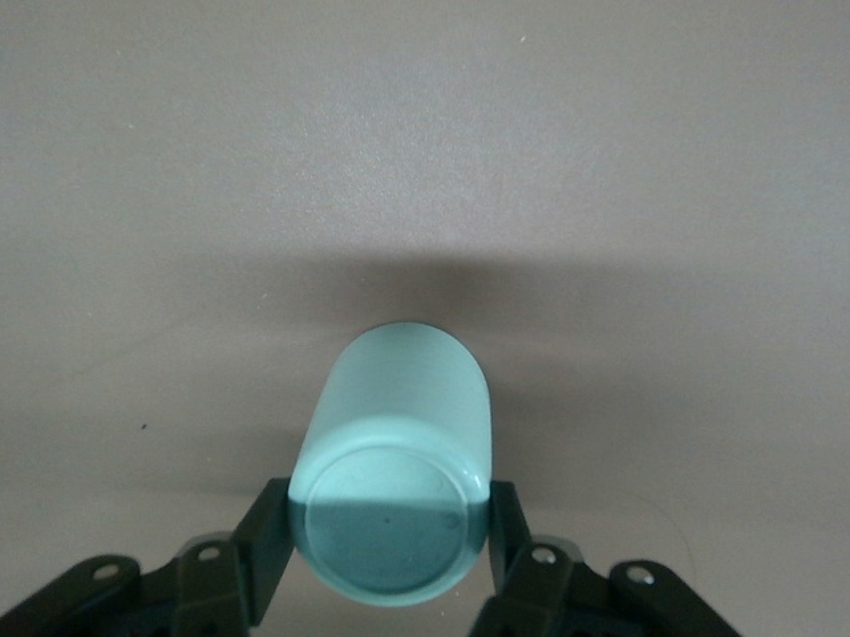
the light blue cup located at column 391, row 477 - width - 2.1 inches.
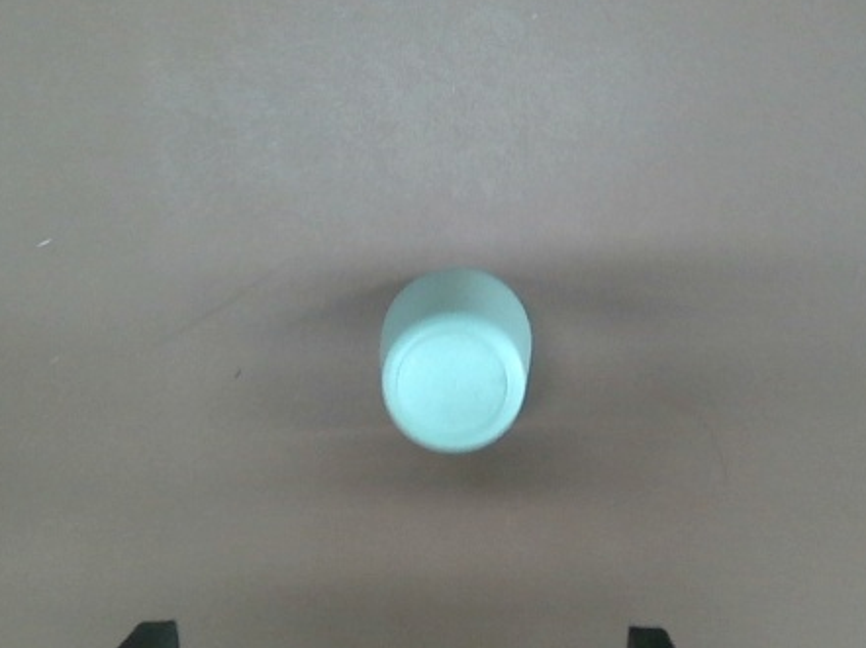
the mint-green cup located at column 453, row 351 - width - 2.4 inches.
